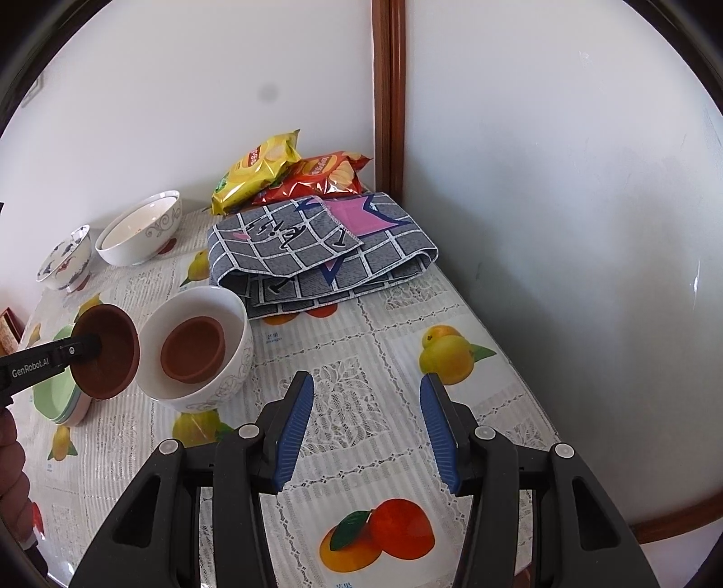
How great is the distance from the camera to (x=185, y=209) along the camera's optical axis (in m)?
0.491

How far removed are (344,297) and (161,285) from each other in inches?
11.01

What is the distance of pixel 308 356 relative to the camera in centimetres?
25.5

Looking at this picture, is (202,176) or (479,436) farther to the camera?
(202,176)

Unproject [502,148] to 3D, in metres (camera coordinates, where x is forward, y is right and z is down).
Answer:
(0.304, 0.185, -0.220)

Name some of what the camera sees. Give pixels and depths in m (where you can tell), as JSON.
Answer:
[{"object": "held brown bowl", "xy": [107, 358]}, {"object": "white bowl", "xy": [225, 316], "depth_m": 0.235}]

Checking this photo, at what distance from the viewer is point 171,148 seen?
1.288 feet

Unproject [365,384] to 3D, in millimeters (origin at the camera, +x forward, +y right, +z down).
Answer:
(237, -2, 66)

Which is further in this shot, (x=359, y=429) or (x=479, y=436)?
(x=359, y=429)

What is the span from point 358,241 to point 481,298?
26.1 cm

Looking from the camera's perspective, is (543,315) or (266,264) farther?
(543,315)

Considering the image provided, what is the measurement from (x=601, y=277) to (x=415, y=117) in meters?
0.441

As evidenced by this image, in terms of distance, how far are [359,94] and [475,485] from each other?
0.652 metres

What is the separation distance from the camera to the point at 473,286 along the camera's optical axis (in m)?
0.474

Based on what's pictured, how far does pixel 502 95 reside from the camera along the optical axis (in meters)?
0.256

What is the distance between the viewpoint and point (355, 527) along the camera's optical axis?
0.514 ft

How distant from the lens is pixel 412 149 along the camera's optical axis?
508 millimetres

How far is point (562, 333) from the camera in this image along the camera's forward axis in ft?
1.002
